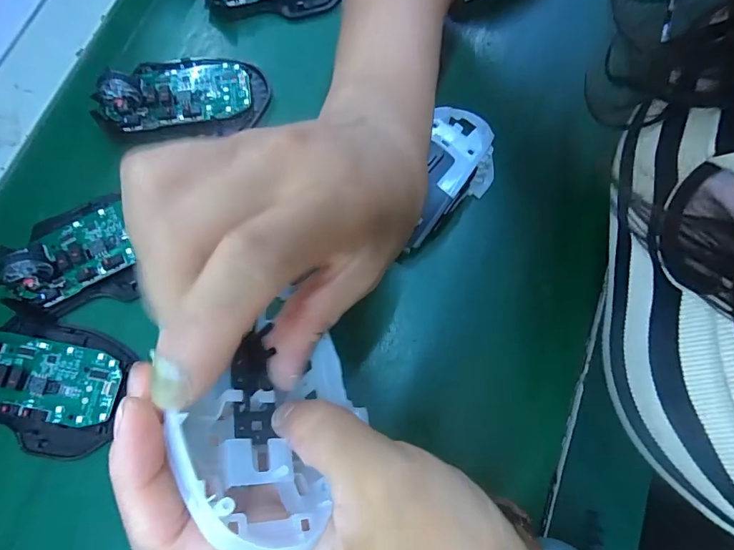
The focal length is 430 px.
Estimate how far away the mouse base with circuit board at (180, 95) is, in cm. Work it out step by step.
Edges: (91, 111), (271, 95)
True span ≈ 12.6 cm
Span in the image = √((271 − 91)² + (111 − 95)²) = 181 px
Depth = focal length × true span / span in the image = 430 × 12.6 / 181 = 29.9 cm
